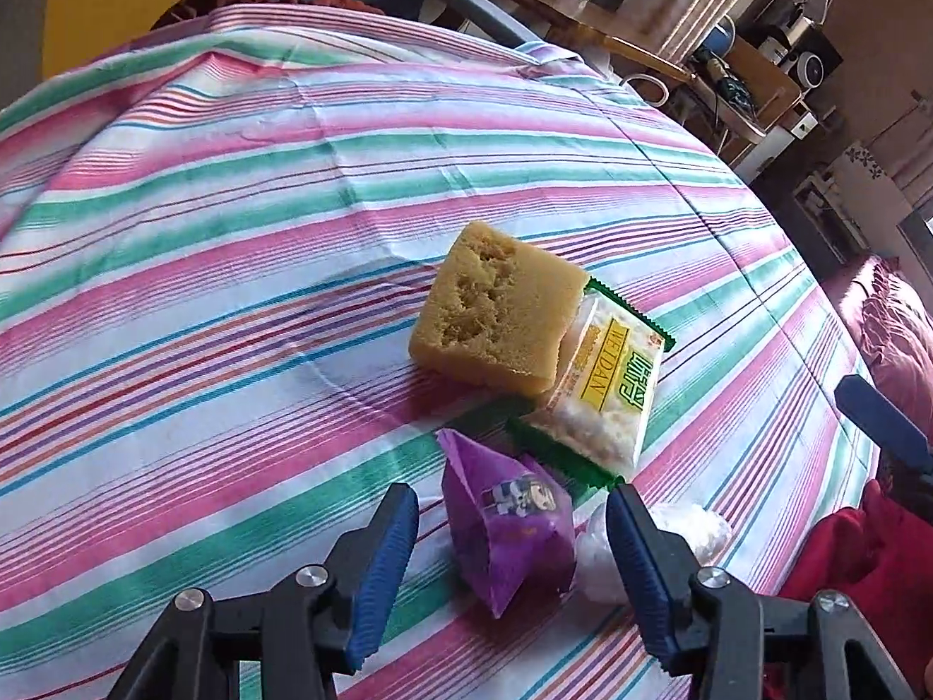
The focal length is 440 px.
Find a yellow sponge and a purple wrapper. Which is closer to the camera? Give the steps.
Yellow sponge: pixel (503, 299), depth ~ 17.3 cm
Purple wrapper: pixel (507, 542), depth ~ 11.8 cm
Comparison: 11.8 < 17.3
Closer: purple wrapper
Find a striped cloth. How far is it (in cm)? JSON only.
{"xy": [205, 232], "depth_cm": 15.7}
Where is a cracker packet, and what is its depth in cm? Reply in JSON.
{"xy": [593, 414], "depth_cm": 17.9}
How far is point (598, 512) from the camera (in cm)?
15.6
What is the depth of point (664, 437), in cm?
21.9
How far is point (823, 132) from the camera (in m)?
1.80
